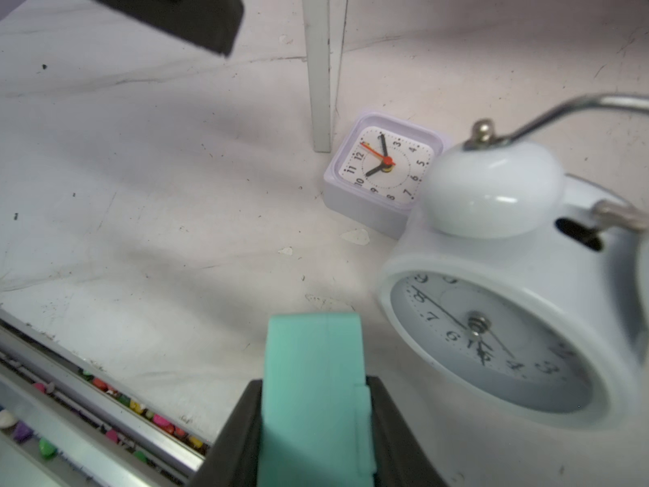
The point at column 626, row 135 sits 0.200 m from the camera.
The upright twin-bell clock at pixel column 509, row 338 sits 0.105 m from the camera.
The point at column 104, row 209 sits 0.193 m from the camera.
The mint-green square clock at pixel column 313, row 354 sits 0.084 m from the camera.
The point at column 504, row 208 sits 0.074 m from the camera.
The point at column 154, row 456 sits 0.153 m from the camera.
